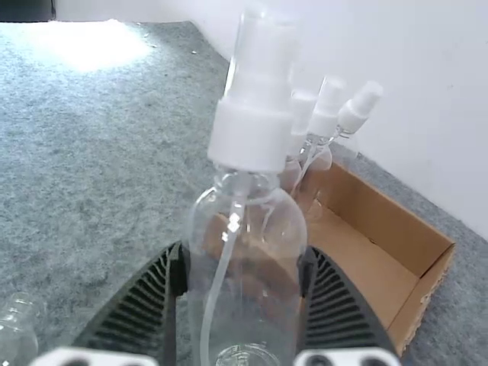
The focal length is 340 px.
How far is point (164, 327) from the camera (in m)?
0.09
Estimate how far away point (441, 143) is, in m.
0.44
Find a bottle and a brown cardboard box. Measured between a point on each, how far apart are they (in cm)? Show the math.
Bottle: at (246, 240), depth ≈ 11.5 cm
Brown cardboard box: at (393, 255), depth ≈ 34.9 cm
Gap in the image plane ≈ 15.6 cm
Depth gap = 34.9 − 11.5 = 23.4 cm
Straight-line distance = √(gap in the image plane² + depth gap²) = √(15.6² + 23.4²) = 28.1 cm
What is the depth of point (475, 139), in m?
0.41
